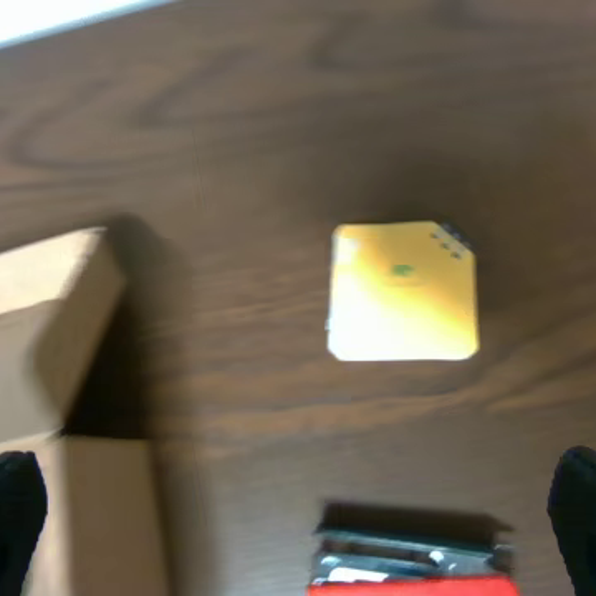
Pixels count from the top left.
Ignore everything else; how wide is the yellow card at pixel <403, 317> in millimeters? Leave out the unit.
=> 81
